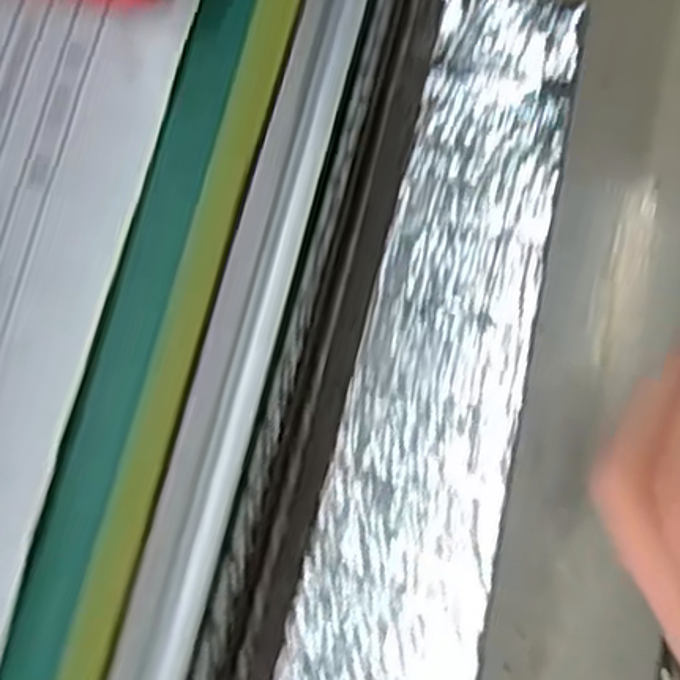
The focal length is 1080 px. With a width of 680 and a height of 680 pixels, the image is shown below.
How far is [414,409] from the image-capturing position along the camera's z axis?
409 mm

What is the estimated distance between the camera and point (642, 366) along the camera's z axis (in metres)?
0.398

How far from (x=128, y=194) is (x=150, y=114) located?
2.6cm

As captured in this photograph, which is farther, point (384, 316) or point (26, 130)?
point (384, 316)

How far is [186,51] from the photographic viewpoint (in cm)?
34.0

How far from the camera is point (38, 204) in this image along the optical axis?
1.104 feet

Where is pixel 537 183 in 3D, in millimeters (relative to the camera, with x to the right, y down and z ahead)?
(77, -61, 411)

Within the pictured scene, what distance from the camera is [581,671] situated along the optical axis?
0.394m

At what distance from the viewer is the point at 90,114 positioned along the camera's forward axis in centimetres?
33.7

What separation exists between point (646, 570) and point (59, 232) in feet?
0.663

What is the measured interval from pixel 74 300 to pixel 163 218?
0.122 ft

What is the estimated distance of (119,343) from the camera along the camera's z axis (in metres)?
0.349

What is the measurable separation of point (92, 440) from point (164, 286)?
5.1cm

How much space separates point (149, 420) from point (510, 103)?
187 mm

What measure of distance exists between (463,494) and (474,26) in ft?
0.605

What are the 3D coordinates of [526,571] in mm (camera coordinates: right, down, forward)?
(68, 83, 398)

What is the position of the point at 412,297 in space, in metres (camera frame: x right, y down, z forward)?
(0.029, -0.017, 0.417)

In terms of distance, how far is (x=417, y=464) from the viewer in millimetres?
406

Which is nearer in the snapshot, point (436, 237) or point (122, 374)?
point (122, 374)

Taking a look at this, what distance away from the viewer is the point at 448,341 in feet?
1.344
